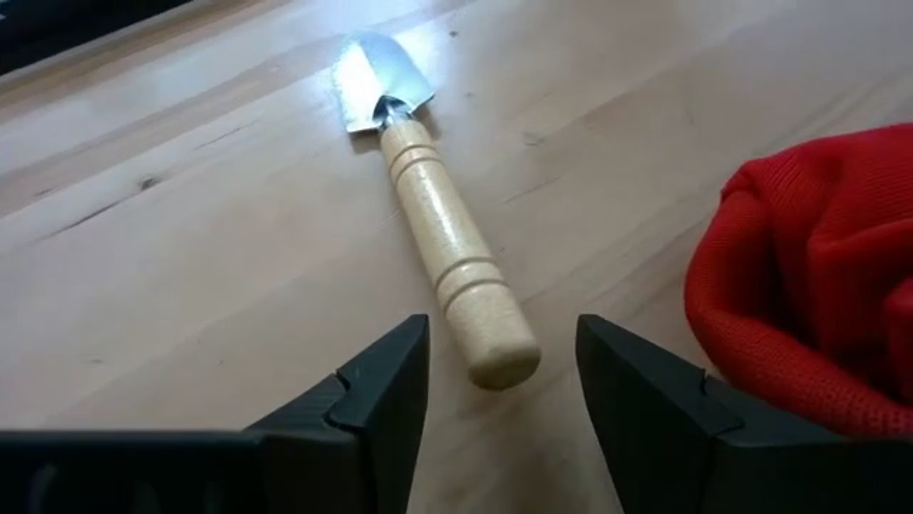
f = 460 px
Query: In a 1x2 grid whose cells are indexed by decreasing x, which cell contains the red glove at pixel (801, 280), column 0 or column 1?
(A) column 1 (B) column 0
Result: B
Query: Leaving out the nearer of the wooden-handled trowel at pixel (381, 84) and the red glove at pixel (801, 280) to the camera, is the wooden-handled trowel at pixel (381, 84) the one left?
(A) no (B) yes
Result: B
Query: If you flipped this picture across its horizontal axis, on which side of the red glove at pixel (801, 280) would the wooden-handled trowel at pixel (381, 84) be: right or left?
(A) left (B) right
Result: A
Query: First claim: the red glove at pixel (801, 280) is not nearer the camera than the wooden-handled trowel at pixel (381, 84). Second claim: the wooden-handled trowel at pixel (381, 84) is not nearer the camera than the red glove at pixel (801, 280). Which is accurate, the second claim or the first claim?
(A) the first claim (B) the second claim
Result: B
